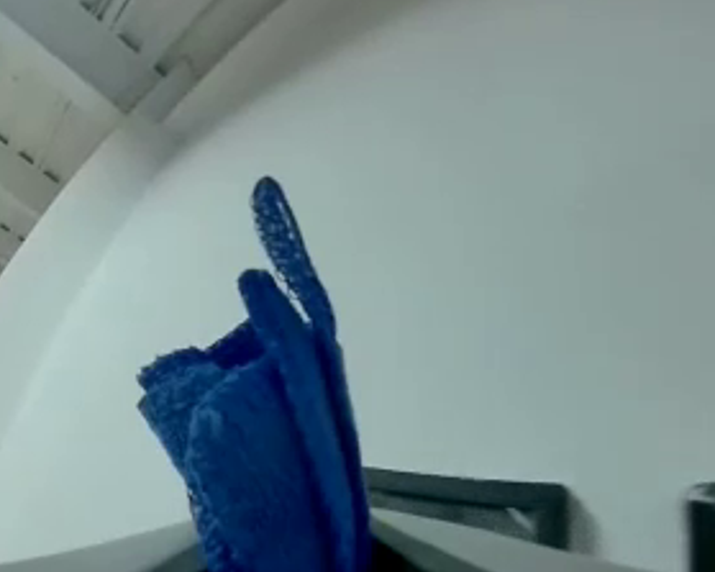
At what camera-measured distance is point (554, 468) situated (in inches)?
4.64

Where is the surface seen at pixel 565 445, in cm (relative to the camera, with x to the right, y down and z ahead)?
(7.4, 5.4, 12.1)

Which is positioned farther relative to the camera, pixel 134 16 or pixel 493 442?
pixel 134 16

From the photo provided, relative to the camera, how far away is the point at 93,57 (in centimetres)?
146.5

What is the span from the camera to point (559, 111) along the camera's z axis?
229 millimetres

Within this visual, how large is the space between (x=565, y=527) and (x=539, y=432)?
37 mm

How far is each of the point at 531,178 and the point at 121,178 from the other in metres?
1.576

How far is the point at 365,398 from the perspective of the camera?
0.192 m

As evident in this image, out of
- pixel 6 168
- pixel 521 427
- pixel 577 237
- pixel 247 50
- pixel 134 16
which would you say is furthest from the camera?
pixel 6 168

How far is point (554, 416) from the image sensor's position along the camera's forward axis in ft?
0.426

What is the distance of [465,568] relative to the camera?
69mm

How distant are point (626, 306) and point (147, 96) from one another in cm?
193.3

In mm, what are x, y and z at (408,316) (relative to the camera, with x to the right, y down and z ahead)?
(28, 16, 207)

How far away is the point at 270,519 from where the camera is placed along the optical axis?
66mm

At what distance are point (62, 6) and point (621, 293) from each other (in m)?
2.393

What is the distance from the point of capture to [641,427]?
0.357 feet

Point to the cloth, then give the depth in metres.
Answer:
(283, 470), 0.070 metres

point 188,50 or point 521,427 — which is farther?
point 188,50
